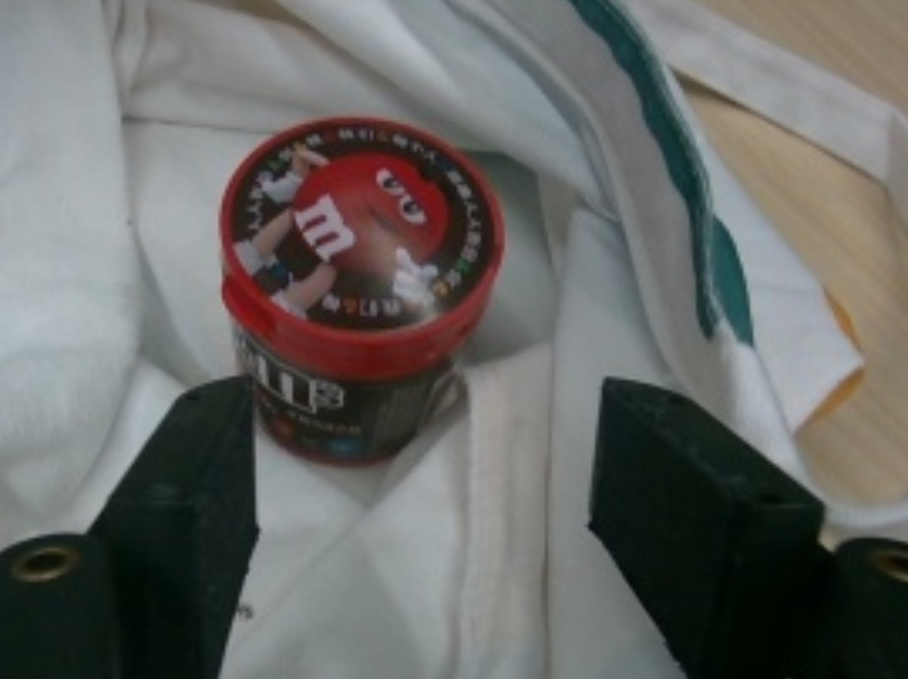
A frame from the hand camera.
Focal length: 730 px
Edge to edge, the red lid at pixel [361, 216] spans 6.1 cm.
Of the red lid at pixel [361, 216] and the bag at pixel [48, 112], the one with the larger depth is the bag.
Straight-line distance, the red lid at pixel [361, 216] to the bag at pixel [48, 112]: 13.8 cm.
